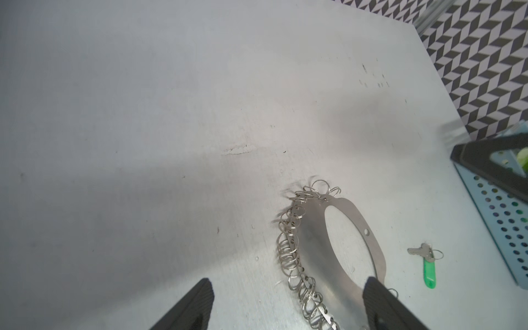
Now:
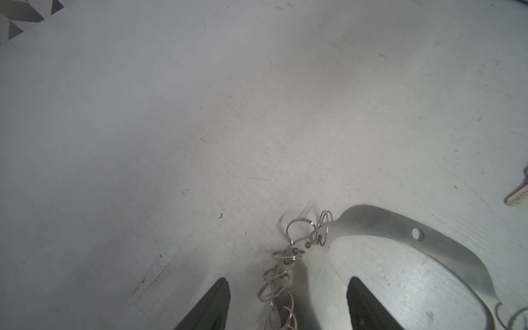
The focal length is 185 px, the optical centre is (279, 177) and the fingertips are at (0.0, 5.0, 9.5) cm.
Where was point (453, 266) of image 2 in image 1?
[373, 257]
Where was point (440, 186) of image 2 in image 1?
[386, 222]
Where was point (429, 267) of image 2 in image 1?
[363, 250]
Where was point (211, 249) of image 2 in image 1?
[272, 162]
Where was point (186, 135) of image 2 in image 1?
[285, 100]
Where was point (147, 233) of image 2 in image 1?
[244, 128]
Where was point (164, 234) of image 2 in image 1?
[252, 136]
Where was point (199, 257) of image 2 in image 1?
[264, 161]
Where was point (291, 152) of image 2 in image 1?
[331, 152]
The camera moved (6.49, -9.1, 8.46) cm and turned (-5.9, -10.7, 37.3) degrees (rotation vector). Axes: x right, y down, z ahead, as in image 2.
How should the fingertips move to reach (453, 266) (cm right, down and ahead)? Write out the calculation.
Match in image 1: (373, 257)
Lens distortion: small
Corrected for the turn = (373, 257) rotated by (5.9, 10.7, -37.3) degrees = (445, 154)
Parallax in y = 154 - 266 = -112 px
Pixels from centre = 154 - 177 = -23 px
Depth = (focal length * move down - pixels from centre * move ahead) / parallax = (185 * (-9.1) - (-23) * 8.46) / (-112) = (-1683.5 - (-194.58)) / (-112) = -1488.92 / (-112) = 13.3 cm
Right of the camera: about 12.4 cm
Down from the camera: about 5.9 cm
Offset = (right, down, depth) - fingertips = (12.4, 5.9, 13.3) - (0.0, 5.0, 9.5) = (12.4, 0.9, 3.8) cm
Between the fingers? no
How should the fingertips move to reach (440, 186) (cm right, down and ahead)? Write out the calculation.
Match in image 1: (386, 222)
Lens distortion: small
Corrected for the turn = (386, 222) rotated by (5.9, 10.7, -37.3) degrees = (437, 112)
Parallax in y = 112 - 186 = -74 px
Pixels from centre = 112 - 177 = -65 px
Depth = (focal length * move down - pixels from centre * move ahead) / parallax = (185 * (-9.1) - (-65) * 8.46) / (-74) = (-1683.5 - (-549.9)) / (-74) = -1133.6 / (-74) = 15.3 cm
Right of the camera = (x - centre x) * depth / focal length = (440 - 279) * 15.3 / 185 = 13.3 cm
Down from the camera = (y - centre y) * depth / focal length = (186 - 177) * 15.3 / 185 = 0.7 cm
Offset = (right, down, depth) - fingertips = (13.3, 0.7, 15.3) - (0.0, 5.0, 9.5) = (13.3, -4.3, 5.8) cm
Between the fingers? no
